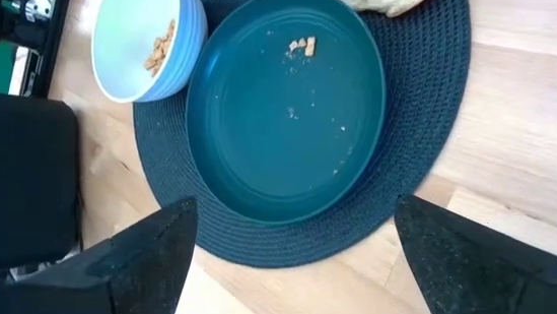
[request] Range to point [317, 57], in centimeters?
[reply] about 28.7 centimeters
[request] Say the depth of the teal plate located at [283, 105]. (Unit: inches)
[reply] about 12.0 inches
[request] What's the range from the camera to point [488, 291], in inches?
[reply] about 2.8 inches
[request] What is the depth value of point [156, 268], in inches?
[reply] about 2.9 inches
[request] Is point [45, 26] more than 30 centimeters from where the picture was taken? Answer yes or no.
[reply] yes
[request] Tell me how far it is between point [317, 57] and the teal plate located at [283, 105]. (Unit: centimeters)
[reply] about 5.1 centimeters
